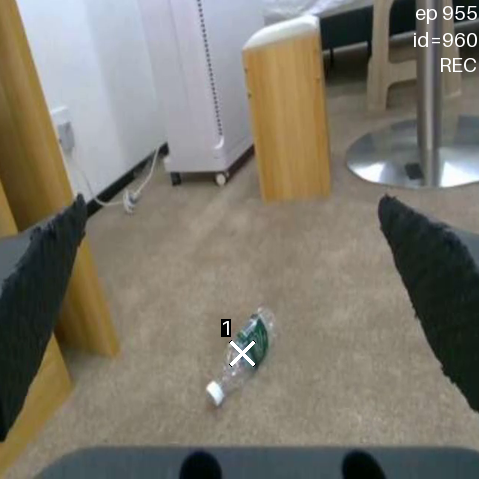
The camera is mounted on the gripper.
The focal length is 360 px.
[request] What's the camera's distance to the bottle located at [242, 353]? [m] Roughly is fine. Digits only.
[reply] 0.68
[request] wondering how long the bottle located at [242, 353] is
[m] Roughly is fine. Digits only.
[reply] 0.22
